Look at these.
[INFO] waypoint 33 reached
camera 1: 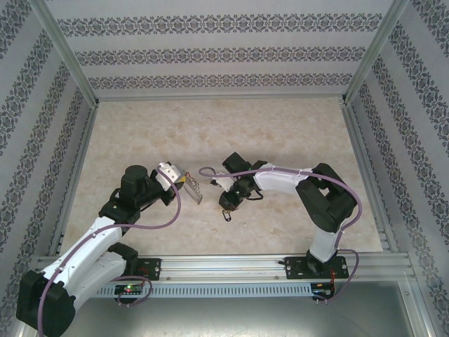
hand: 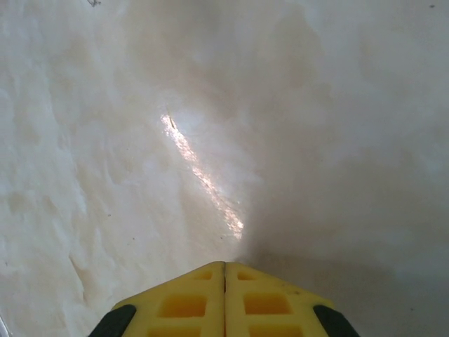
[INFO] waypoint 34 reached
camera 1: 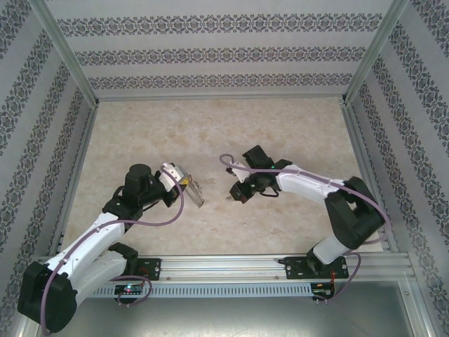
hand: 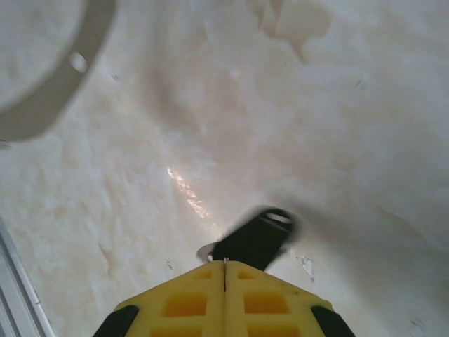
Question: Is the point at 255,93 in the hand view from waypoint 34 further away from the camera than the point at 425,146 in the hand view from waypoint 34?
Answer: yes

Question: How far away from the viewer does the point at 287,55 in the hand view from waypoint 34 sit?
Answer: 14.9 centimetres

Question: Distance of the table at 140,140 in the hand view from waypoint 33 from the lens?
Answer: 11.6 centimetres

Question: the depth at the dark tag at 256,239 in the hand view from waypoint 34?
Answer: 14.8 centimetres

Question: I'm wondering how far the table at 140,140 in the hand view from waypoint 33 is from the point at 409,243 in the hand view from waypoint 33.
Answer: 10.3 centimetres

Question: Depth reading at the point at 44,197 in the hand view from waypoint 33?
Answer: 14.4 centimetres

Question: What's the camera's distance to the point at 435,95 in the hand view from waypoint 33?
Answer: 7.5 centimetres

